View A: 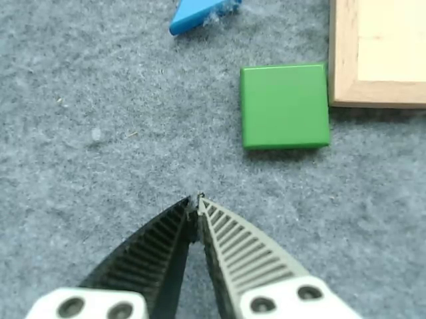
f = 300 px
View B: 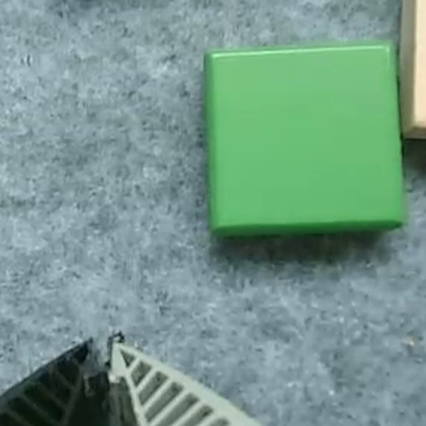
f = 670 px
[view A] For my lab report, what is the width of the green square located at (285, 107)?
Around 3.6 cm, I'd say.

